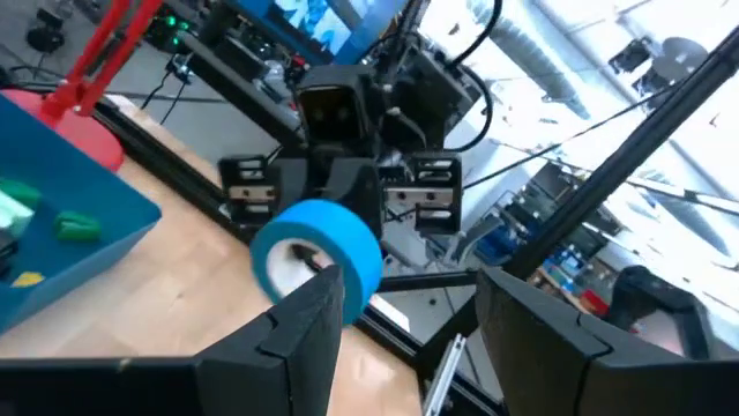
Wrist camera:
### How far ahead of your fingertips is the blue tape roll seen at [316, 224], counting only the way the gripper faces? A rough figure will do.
2 in

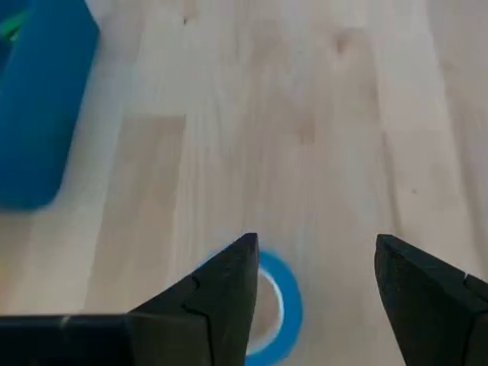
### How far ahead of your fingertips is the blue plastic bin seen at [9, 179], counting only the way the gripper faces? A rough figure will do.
3 in

